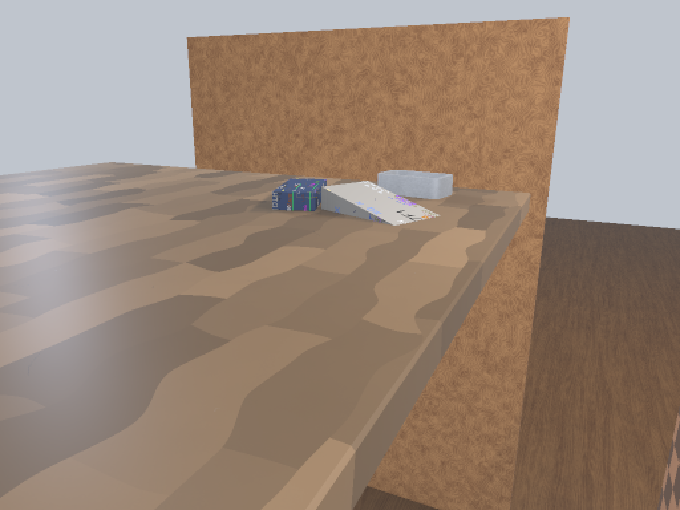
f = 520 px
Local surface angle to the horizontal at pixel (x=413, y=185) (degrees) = 89
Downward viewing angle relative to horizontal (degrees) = 16
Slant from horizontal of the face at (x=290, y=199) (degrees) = 89
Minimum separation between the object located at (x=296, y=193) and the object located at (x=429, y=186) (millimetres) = 80
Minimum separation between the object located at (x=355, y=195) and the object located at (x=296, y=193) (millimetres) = 6
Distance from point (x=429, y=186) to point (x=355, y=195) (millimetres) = 139
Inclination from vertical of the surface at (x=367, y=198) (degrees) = 77
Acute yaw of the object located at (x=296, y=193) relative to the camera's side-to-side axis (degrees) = 84
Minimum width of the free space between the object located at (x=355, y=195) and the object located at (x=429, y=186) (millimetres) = 67
